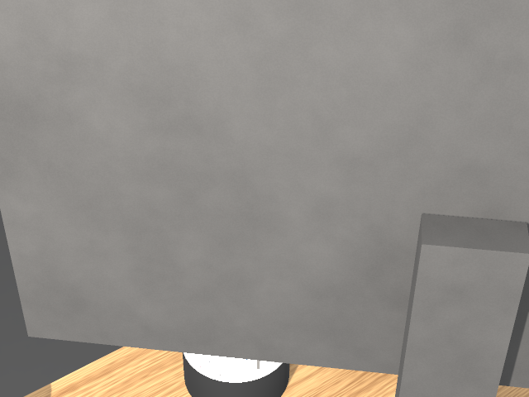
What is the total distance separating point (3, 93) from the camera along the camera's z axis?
0.47 meters

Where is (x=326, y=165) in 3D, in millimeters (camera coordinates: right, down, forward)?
(33, -17, 473)

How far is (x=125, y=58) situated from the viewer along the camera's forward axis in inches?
17.71

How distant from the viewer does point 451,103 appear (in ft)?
1.45

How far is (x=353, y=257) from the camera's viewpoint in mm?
510

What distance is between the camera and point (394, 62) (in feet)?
1.42

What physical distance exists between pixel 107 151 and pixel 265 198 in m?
0.09

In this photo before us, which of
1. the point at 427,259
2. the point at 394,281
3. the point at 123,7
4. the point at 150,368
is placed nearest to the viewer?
the point at 123,7

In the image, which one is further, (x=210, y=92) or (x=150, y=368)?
(x=150, y=368)

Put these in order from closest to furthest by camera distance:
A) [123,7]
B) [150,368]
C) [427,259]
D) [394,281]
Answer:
[123,7], [427,259], [394,281], [150,368]

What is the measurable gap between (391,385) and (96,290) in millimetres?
304

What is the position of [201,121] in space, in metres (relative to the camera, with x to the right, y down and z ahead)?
(-0.033, -0.040, 0.467)

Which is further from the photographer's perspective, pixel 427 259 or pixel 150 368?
pixel 150 368

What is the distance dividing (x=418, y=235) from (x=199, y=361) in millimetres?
270

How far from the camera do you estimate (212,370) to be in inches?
27.43

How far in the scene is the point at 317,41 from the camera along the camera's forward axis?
0.43 m

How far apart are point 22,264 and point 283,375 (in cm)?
26.3

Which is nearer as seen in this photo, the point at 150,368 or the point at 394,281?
the point at 394,281

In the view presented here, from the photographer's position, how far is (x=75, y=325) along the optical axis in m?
0.57

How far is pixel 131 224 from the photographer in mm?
516

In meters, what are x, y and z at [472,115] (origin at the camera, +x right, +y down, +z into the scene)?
(0.102, -0.041, 0.444)

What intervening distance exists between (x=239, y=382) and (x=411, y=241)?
0.838ft

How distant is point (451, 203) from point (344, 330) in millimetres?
115
